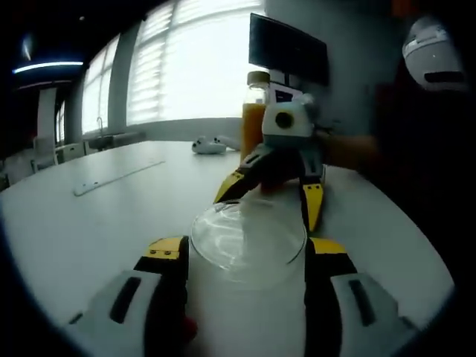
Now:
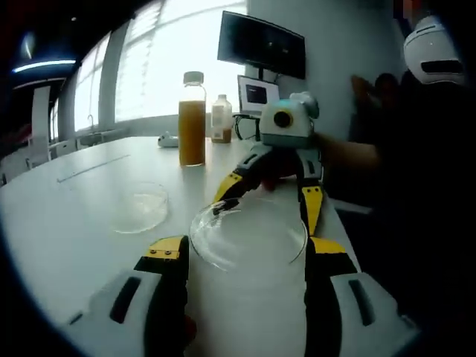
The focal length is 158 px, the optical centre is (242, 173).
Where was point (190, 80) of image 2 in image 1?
[254, 81]
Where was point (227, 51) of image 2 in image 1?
[256, 55]
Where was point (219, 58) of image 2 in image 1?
[249, 61]
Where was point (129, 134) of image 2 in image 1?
[145, 138]
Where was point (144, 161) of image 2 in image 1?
[190, 170]
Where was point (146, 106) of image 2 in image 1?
[161, 110]
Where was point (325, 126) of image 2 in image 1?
[347, 133]
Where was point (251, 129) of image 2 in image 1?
hidden
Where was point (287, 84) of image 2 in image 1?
[311, 90]
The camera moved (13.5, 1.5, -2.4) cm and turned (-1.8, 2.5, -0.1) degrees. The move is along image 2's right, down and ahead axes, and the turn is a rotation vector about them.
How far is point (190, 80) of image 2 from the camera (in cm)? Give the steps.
Match in image 1: (254, 81)
Lens distortion: too large to triangulate
Depth ≈ 29.5 cm
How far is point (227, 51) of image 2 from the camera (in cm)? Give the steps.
Match in image 1: (256, 55)
Lens distortion: too large to triangulate
Depth ≈ 66.8 cm
